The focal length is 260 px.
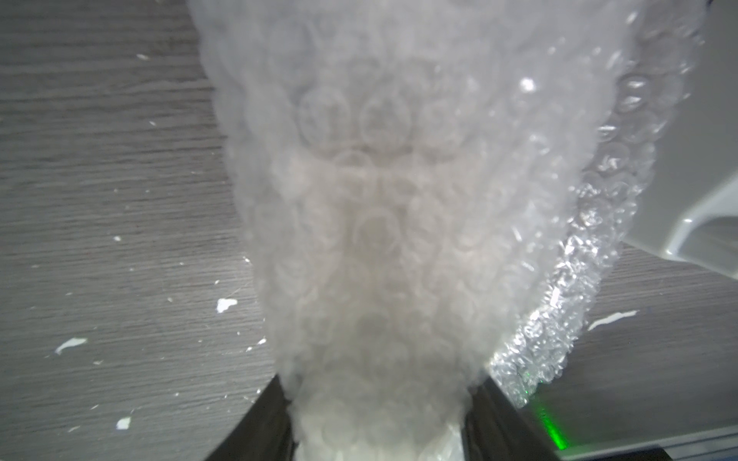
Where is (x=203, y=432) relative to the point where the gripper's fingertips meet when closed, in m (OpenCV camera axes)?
(-0.100, 0.065, 0.058)

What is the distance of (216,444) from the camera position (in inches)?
6.25

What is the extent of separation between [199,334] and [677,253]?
0.685 ft

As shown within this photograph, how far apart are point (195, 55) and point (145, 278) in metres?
0.086

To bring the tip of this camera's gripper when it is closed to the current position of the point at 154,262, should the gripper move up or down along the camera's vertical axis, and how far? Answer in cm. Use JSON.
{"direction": "up", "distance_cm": 3.6}

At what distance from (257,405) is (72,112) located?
103 millimetres

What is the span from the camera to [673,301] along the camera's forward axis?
0.150 metres

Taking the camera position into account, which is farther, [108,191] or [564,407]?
[564,407]

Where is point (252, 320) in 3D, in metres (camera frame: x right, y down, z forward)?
(-0.057, 0.043, 0.124)

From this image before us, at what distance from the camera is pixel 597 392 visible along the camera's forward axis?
0.595 feet

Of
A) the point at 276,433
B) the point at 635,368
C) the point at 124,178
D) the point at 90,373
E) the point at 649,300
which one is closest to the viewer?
the point at 276,433

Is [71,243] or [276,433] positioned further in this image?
[71,243]

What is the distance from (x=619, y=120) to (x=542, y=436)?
0.221 m

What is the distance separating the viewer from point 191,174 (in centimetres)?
9.4

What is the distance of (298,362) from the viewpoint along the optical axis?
0.234 ft

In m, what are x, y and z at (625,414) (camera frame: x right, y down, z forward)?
(0.196, 0.138, 0.198)

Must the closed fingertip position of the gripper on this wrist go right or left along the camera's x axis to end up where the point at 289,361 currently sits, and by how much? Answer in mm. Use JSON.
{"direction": "left", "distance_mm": 23}

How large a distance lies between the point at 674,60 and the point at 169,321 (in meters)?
0.216

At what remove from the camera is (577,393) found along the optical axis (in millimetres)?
179

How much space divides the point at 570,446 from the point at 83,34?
358 millimetres

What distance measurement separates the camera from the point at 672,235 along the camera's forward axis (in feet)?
0.326

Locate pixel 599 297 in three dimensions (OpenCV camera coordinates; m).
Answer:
(0.125, 0.038, 0.141)

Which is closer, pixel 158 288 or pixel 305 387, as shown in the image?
pixel 305 387

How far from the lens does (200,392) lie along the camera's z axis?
139 mm

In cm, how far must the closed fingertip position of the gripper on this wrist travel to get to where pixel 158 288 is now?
9.6

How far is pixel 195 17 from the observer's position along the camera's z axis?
0.076 m

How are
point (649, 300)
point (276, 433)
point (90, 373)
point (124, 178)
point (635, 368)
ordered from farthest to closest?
point (635, 368) > point (649, 300) > point (90, 373) > point (124, 178) > point (276, 433)
